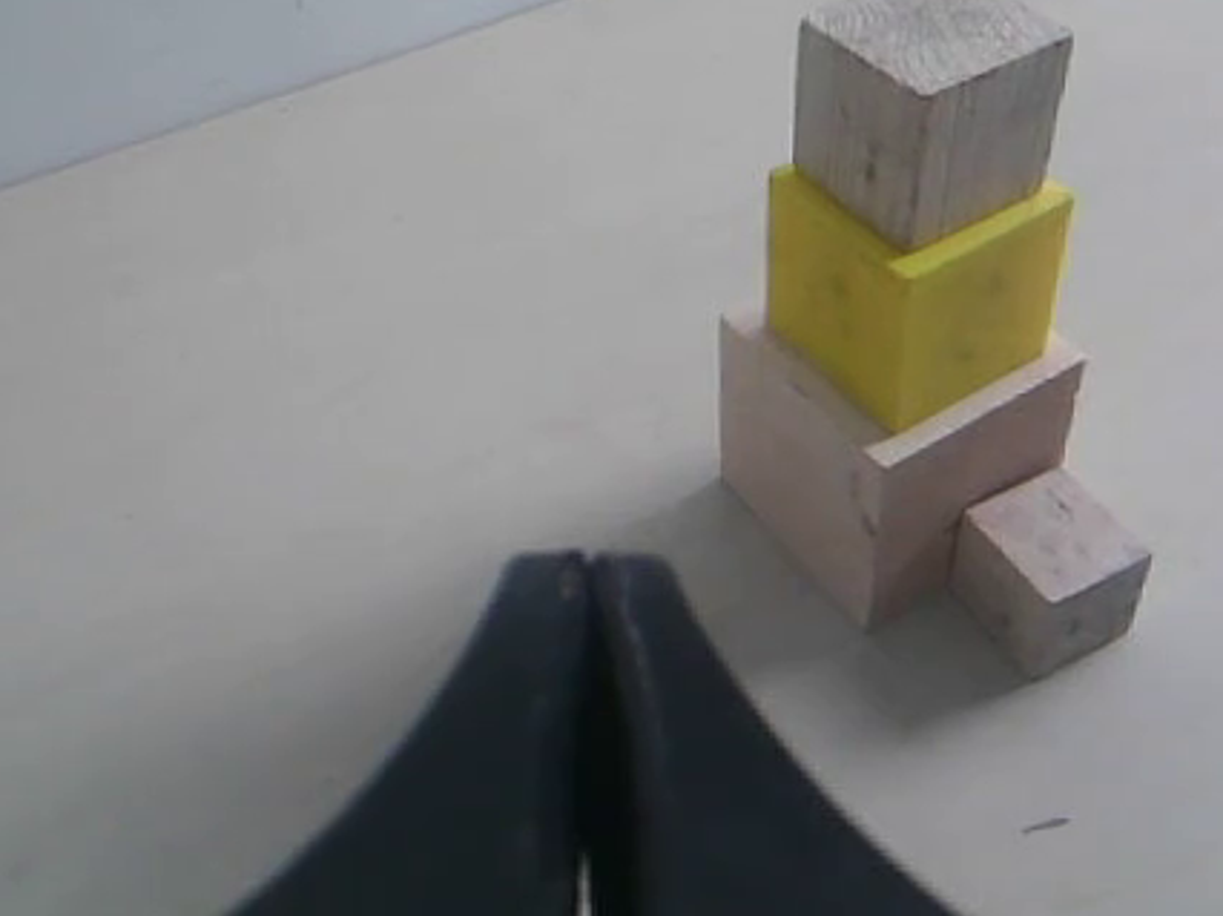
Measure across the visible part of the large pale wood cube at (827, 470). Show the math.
Actual size ~ 9.1 cm
Opposite edges: (721, 462), (1010, 486)
Size in pixels = sqrt((1010 - 721)**2 + (486 - 462)**2) = 290 px
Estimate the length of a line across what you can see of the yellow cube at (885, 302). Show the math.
Actual size ~ 7.4 cm
Opposite edges: (771, 295), (1052, 313)
Size in pixels = sqrt((1052 - 771)**2 + (313 - 295)**2) = 282 px
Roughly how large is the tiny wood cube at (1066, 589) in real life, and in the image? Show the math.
Actual size ~ 5.2 cm
Opposite edges: (989, 501), (1110, 639)
Size in pixels = sqrt((1110 - 989)**2 + (639 - 501)**2) = 184 px
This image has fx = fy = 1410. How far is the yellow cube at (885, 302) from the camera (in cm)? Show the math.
Distance from the camera = focal length * actual size / size in pixels = 1410 * 7.4 / 282 = 37.0 cm
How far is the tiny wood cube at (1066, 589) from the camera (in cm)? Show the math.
Distance from the camera = focal length * actual size / size in pixels = 1410 * 5.2 / 184 = 39.8 cm
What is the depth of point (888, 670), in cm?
40.7
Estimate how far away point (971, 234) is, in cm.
34.8
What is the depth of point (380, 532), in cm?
45.4
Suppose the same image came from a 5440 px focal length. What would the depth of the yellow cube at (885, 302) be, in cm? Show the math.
Distance from the camera = focal length * actual size / size in pixels = 5440 * 7.4 / 282 = 142.8 cm
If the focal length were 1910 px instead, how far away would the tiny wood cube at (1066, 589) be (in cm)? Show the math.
Distance from the camera = focal length * actual size / size in pixels = 1910 * 5.2 / 184 = 54.0 cm
